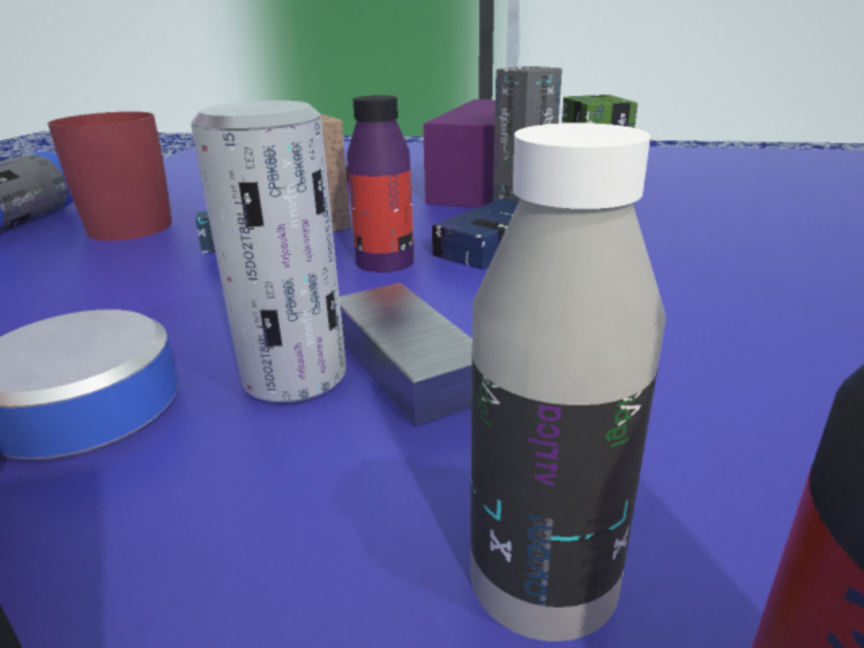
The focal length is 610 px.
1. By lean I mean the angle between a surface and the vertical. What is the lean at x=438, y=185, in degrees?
0
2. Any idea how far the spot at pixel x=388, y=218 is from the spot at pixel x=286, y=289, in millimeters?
175
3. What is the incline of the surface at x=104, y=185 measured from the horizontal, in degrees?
87
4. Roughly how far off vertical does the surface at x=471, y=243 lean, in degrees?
1
